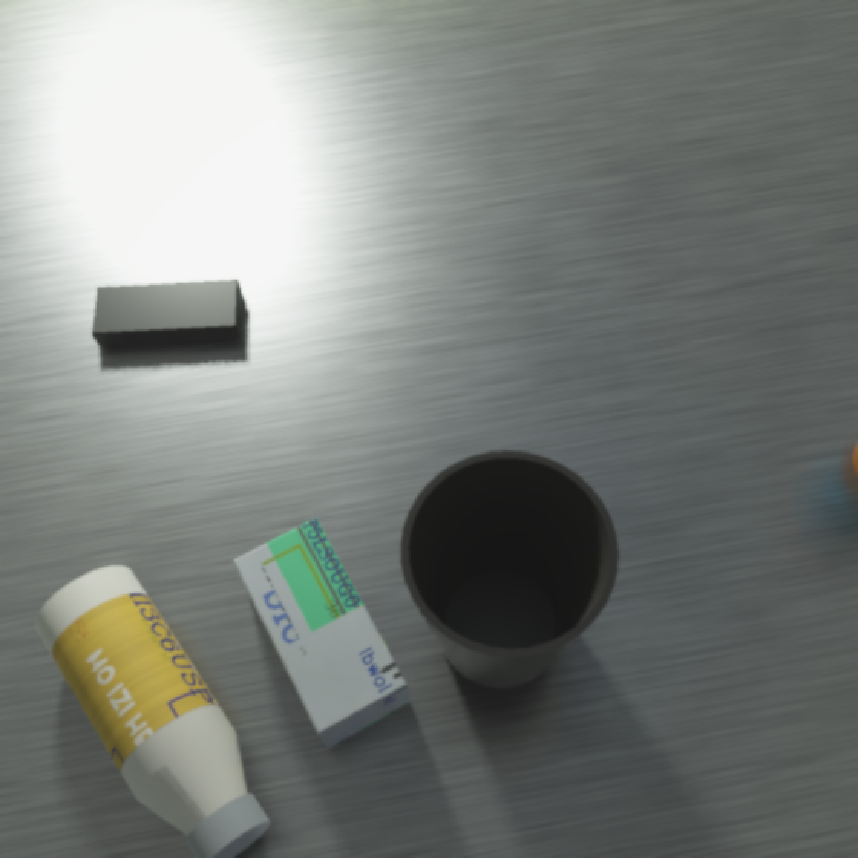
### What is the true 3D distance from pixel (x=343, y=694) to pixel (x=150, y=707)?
around 75 millimetres

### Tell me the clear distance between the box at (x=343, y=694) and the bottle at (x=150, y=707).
around 29 millimetres

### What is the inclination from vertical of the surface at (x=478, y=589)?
around 90°

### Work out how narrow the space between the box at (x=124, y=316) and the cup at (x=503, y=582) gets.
around 167 millimetres

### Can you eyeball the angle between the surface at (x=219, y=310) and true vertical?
around 90°

